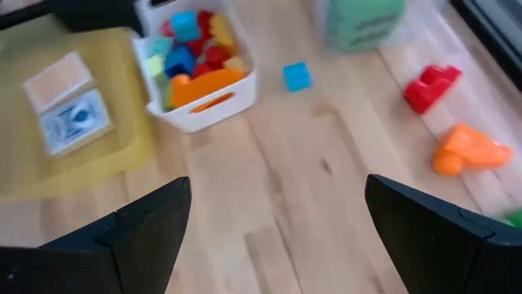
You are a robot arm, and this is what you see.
Question: Of left or right, which half of the picture lacks the orange block @ 468,150?
A) left
B) right
Answer: A

Question: Sliding the small blue block @ 296,74 away from the orange block @ 468,150? Push it right or left, as the camera sees it?
A) right
B) left
Answer: B

